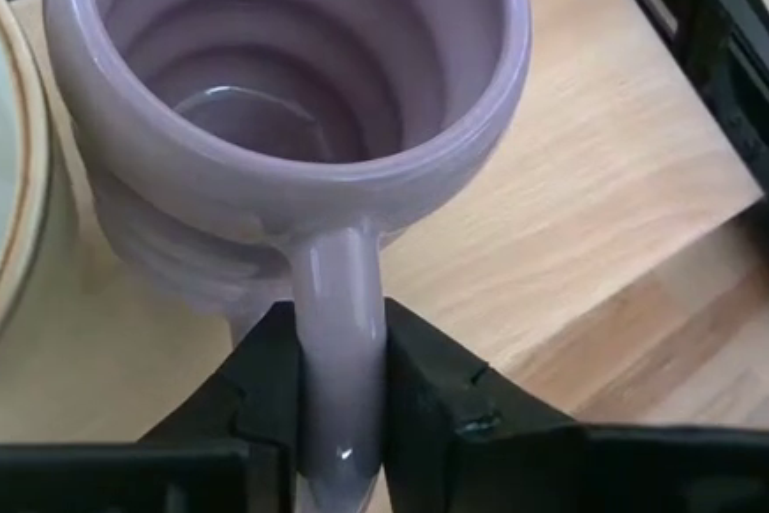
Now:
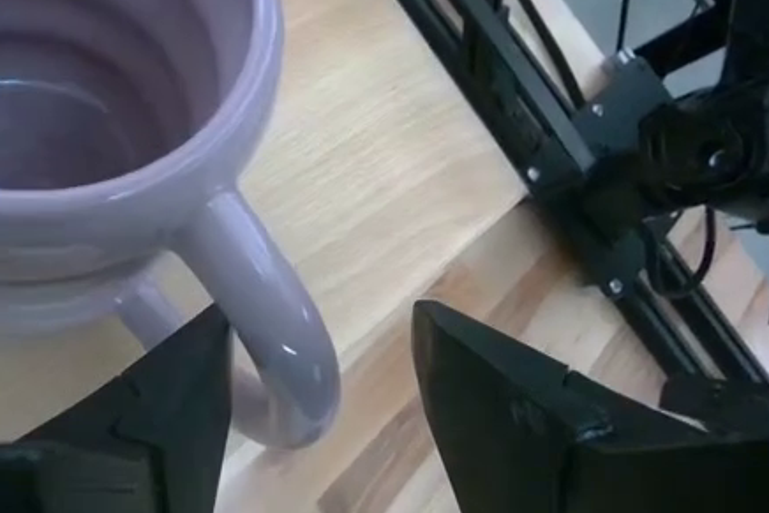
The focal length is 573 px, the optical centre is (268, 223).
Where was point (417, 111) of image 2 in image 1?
[645, 106]
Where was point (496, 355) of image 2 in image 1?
on the gripper
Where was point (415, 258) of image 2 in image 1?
[635, 248]
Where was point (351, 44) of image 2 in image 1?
[583, 38]
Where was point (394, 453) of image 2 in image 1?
hidden
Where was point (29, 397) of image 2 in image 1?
hidden
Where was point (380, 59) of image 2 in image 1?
[610, 52]
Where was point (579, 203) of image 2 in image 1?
out of view
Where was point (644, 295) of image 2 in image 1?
out of view
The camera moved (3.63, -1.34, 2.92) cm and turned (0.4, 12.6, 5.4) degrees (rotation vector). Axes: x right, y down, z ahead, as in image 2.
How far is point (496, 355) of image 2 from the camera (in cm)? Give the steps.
Match in image 1: it moves with the camera, so can't triangulate
Estimated depth ≈ 7.9 cm
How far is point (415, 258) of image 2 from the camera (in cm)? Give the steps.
Match in image 1: (635, 248)
Lens distortion: small
Without the rotation = (635, 248) rotated by (-0.4, -12.6, -5.4) degrees = (478, 224)
Shift in x = 478 − 415 = 63 px
Pixels from centre = 478 − 268 = 210 px
Depth = (focal length × move right − pixels from centre × move ahead) / shift = (573 × 3.63 − 210 × 2.92) / 63 = (2079.99 − 613.2) / 63 = 1466.79 / 63 = 23.3 cm
